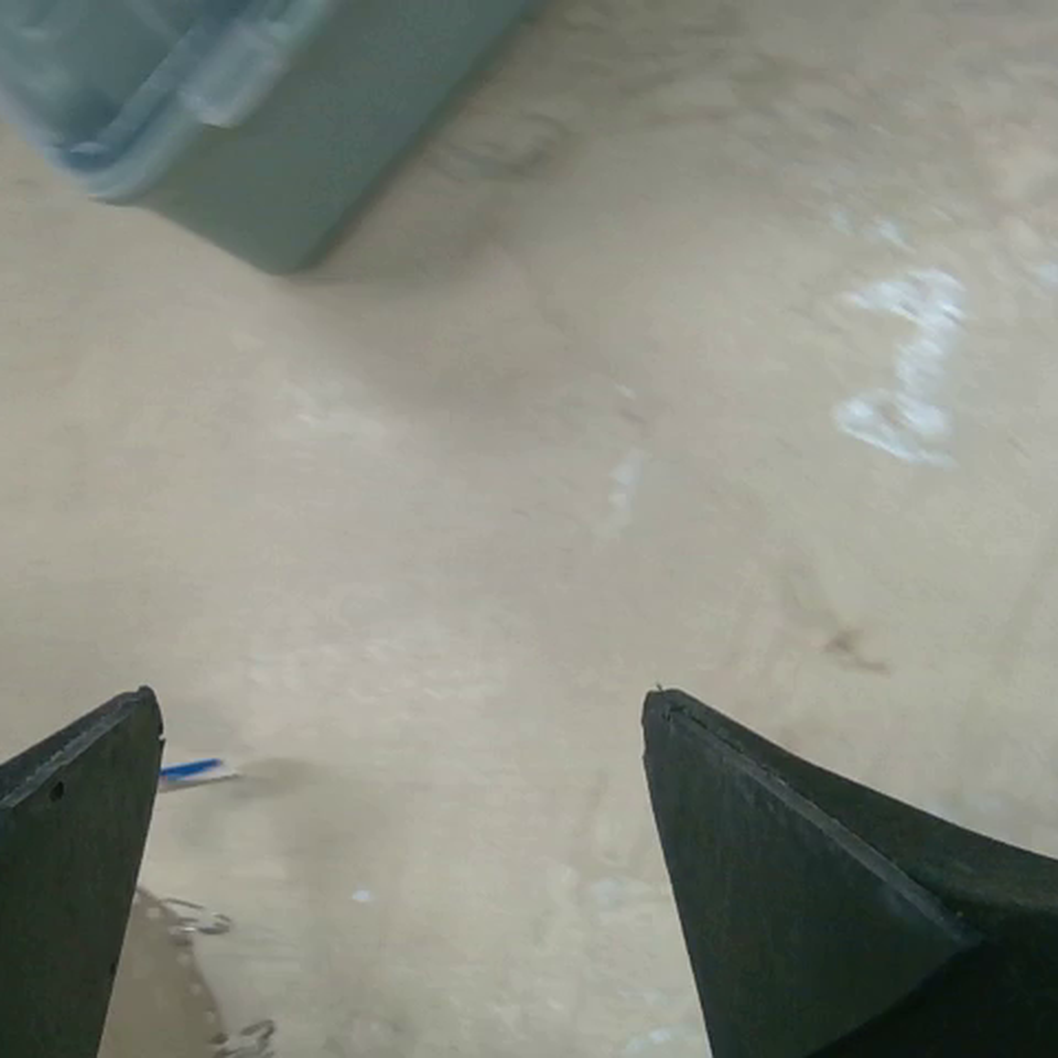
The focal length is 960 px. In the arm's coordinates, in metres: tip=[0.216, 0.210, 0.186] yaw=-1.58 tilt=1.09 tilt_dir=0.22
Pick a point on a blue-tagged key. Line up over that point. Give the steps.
Blue-tagged key: pixel (197, 772)
Going straight down, the gripper lands at: (624, 735)
Error right in the picture ≈ -0.154 m
Error up in the picture ≈ -0.010 m
Picture right, in the arm's axes = (cos(yaw), sin(yaw)) = (cos(-1.58), sin(-1.58)) = (-0.009, -1.000)
Picture up, in the arm's axes = (-sin(yaw), cos(yaw)) = (1.000, -0.009)
Move = error right × picture right + error up × picture up = -0.154 × (-0.009, -1.000) + (-0.010) × (1.000, -0.009) = (-0.009, 0.154) m
Goal = tip + move = (0.216, 0.210) + (-0.009, 0.154) = (0.207, 0.364) m
Length of the move = √((-0.009)² + 0.154²) = 0.154 m
Already lined up (within 0.02 m)? 0.154 ≥ 0.02, so no
